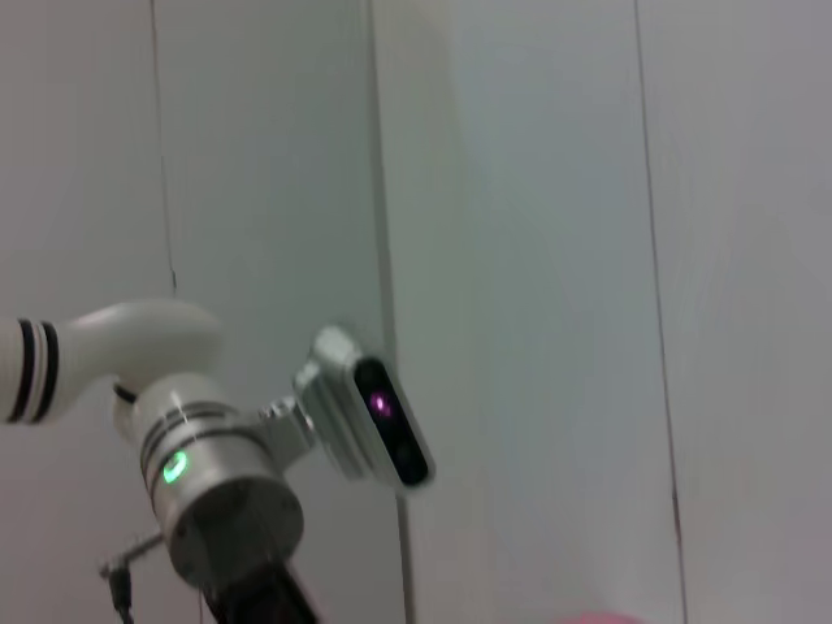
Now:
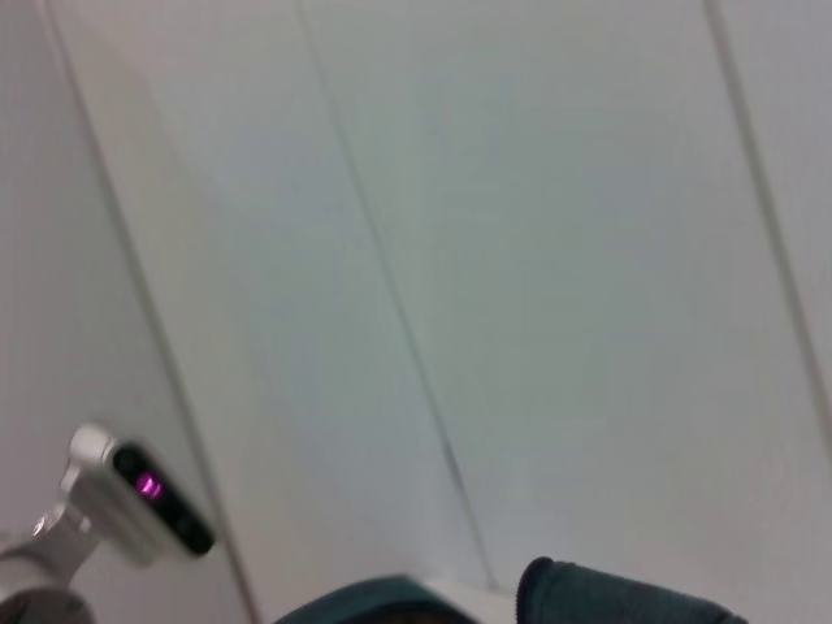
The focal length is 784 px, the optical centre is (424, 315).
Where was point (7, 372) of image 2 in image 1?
[249, 284]
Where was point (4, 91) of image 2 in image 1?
[311, 21]
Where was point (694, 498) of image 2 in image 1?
out of view
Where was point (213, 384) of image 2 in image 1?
[429, 347]
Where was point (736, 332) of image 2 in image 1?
out of view
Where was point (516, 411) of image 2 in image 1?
[787, 479]
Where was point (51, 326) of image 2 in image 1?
[296, 252]
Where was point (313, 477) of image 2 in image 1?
[509, 471]
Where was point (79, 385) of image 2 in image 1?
[307, 313]
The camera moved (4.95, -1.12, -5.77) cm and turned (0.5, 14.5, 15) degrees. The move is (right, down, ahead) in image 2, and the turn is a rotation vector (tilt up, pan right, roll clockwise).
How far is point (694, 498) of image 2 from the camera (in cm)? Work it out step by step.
In image 1: out of view, so can't triangulate
Estimated depth ~ 52.3 cm
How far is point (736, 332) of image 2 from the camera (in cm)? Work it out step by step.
In image 1: out of view, so can't triangulate
Estimated depth ~ 46.0 cm
